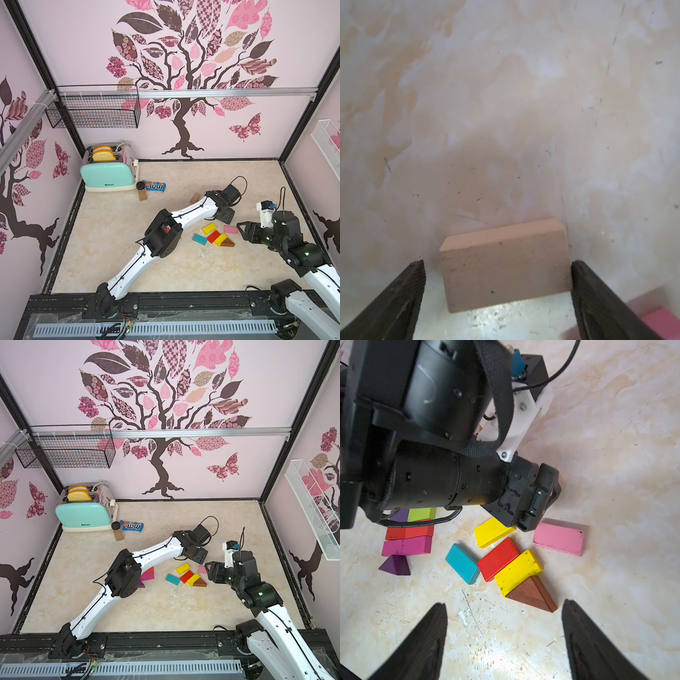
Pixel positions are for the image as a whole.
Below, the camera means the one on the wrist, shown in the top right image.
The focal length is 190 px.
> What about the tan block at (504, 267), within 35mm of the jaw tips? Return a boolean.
true
